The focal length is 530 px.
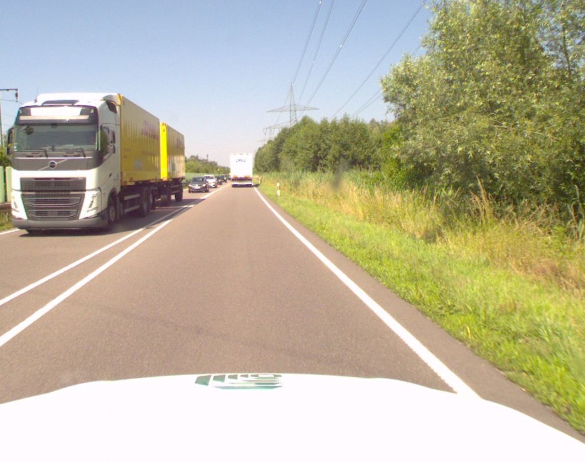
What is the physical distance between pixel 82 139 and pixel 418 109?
1076cm

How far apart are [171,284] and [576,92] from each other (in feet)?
33.7

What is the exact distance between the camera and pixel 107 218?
14342mm

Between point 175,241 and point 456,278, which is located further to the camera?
point 175,241

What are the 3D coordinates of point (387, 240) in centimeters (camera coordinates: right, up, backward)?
(188, -14, -1150)

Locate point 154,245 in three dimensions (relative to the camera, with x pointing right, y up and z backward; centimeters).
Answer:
(-307, -31, -1151)

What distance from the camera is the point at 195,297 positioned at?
22.0 feet

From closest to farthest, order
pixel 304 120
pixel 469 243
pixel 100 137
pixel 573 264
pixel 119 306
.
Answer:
pixel 119 306 < pixel 573 264 < pixel 469 243 < pixel 100 137 < pixel 304 120

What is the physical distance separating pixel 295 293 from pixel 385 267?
6.91 ft

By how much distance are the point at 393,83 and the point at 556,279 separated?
496 inches

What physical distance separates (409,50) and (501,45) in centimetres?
474

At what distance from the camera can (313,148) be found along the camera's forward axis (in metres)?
47.1

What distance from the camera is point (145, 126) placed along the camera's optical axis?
62.4 ft

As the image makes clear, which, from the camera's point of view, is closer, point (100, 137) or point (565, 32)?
point (565, 32)

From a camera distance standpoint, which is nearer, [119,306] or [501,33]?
[119,306]

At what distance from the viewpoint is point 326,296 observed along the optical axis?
6746mm

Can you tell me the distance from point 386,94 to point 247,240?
10.4m

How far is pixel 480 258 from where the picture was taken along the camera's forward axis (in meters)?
8.79

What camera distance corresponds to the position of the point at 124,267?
29.1 ft

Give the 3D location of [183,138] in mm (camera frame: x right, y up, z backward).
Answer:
(-6784, 5553, -31491)

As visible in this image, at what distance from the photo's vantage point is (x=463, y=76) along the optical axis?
13.7 m

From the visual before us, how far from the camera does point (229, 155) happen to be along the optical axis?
61.1 m

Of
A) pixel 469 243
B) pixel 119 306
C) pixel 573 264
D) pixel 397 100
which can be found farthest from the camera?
pixel 397 100
